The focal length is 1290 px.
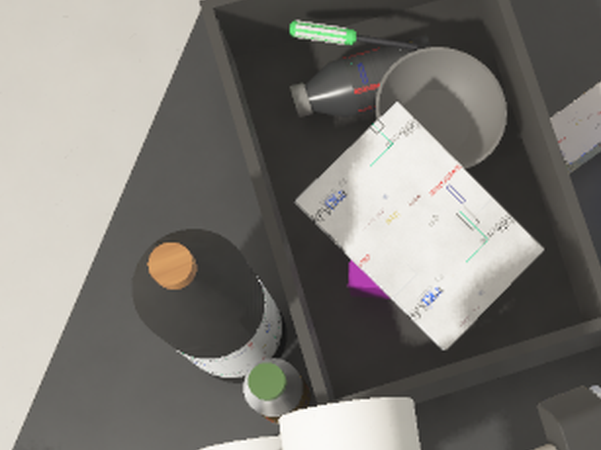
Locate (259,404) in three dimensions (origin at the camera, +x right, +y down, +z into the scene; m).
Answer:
(-0.034, 0.149, 1.085)

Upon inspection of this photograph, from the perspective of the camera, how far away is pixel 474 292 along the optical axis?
111.8 centimetres

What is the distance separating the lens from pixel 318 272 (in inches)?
47.72

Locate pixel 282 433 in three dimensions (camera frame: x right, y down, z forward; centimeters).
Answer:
(-1.2, 13.9, 86.9)

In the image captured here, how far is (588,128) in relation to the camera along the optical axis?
1.182 metres

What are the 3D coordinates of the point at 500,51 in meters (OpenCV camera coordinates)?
(0.186, -0.163, 1.204)

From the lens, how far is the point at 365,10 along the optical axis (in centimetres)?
124.6

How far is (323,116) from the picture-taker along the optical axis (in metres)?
1.249

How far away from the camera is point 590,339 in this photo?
1099mm

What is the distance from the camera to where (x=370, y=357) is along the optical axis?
1.188 m

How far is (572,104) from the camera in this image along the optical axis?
1.189 m

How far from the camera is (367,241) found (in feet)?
3.673
